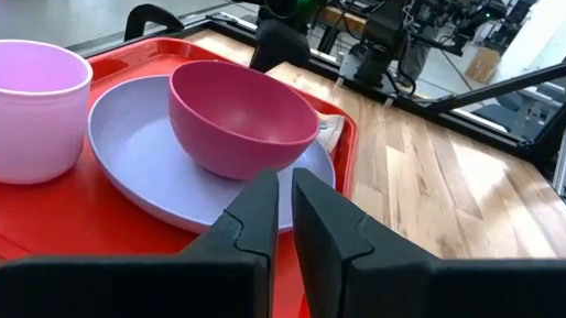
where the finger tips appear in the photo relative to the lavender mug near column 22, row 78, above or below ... below
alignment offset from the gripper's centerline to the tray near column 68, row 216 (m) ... 0.155 to the left; 0.104 down
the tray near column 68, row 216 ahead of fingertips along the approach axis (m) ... 0.137
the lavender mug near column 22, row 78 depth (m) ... 0.296
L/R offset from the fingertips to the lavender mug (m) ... 0.206 to the left
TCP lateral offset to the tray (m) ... 0.155 to the left
